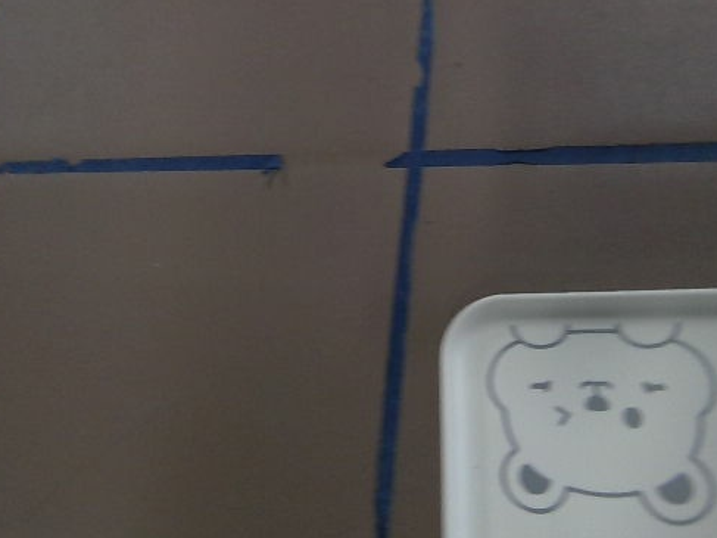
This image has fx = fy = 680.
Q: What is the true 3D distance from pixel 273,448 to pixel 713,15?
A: That's roughly 33 cm.
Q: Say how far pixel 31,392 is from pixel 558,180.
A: Just about 37 cm.
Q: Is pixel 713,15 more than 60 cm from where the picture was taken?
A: no
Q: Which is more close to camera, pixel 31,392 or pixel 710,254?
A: Should be pixel 710,254.
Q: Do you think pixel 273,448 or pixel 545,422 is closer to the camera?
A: Should be pixel 545,422.
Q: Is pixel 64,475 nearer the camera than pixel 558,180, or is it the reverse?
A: Pixel 558,180.
